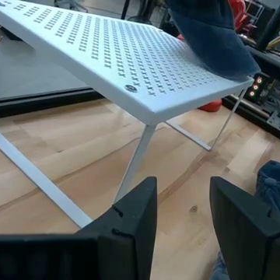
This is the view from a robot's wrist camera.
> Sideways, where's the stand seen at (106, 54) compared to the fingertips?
It comes to 0.060 meters to the left.
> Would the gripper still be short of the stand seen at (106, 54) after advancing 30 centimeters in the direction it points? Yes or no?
no
